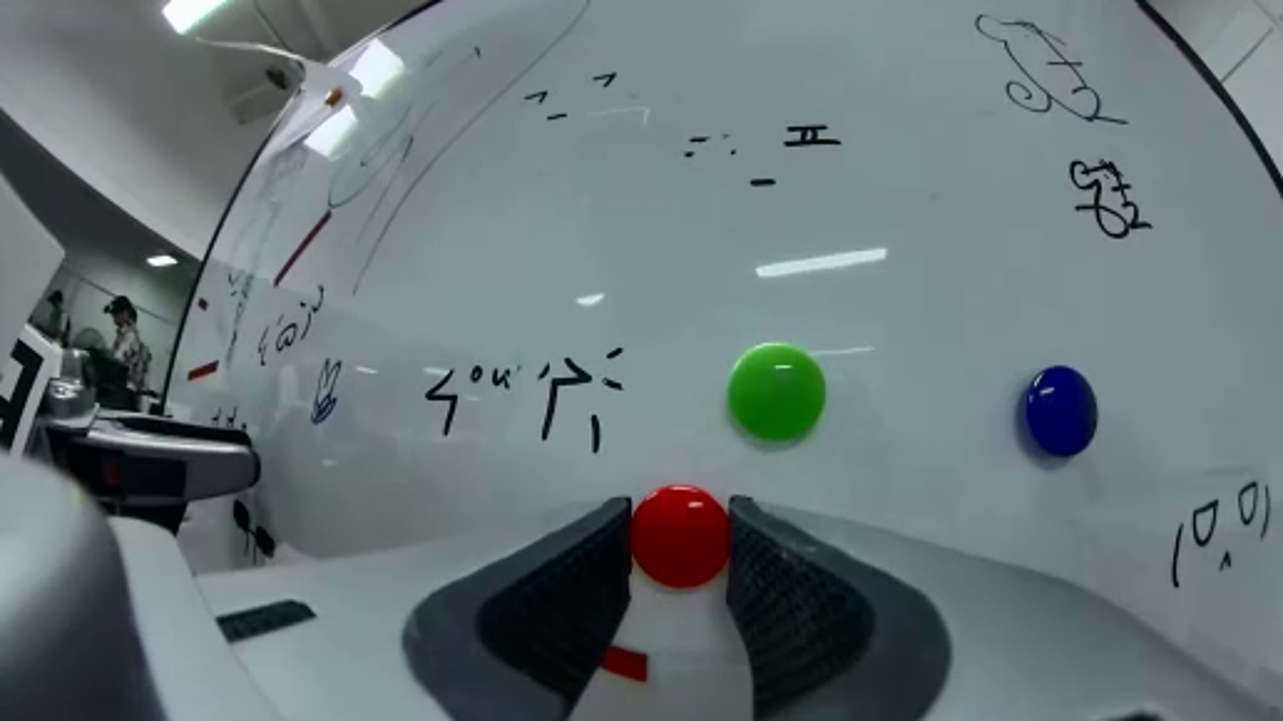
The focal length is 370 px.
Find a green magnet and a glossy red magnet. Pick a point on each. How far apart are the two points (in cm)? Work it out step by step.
Green magnet: pixel (774, 394), depth ≈ 10.9 cm
Glossy red magnet: pixel (685, 533), depth ≈ 10.4 cm
Gap in the image plane ≈ 5.0 cm
Depth gap = 10.9 - 10.4 = 0.5 cm
Total distance = √(gap in the image plane² + depth gap²) = √(5.0² + 0.5²) = 5.0 cm
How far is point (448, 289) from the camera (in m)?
0.160
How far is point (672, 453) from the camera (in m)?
0.115
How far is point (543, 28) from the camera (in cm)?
24.0
